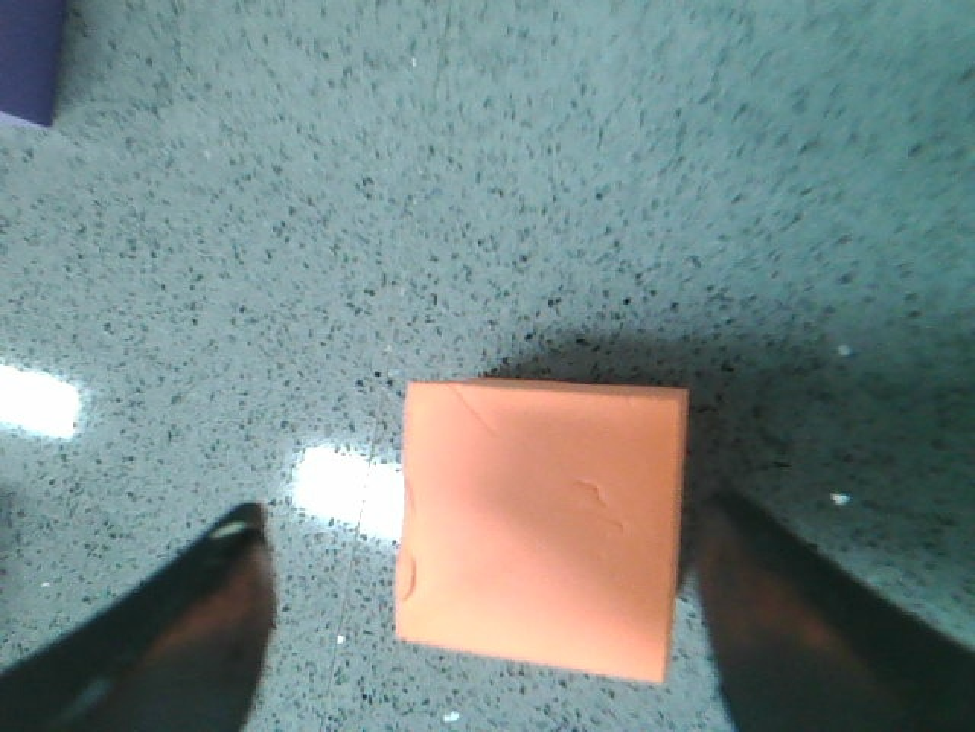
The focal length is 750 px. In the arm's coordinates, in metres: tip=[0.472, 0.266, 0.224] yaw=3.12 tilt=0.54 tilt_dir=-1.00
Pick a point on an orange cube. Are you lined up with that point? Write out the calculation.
Orange cube: at (543, 517)
Spot straight below the gripper: (569, 513)
Gap right in the image ≈ -0.005 m
Gap up in the image ≈ -0.001 m
Image right, in the arm's axes = (cos(yaw), sin(yaw)) = (cos(3.12), sin(3.12)) = (-1.000, 0.022)
Image up, in the arm's axes = (-sin(yaw), cos(yaw)) = (-0.022, -1.000)
Move = gap right × image right + gap up × image up = -0.005 × (-1.000, 0.022) + (-0.001) × (-0.022, -1.000) = (0.005, 0.001) m
New position = tip + move = (0.472, 0.266) + (0.005, 0.001) = (0.477, 0.267) m
Distance to move = √(0.005² + 0.001²) = 0.005 m
Lined up (within 0.02 m)? 0.005 < 0.02, so yes
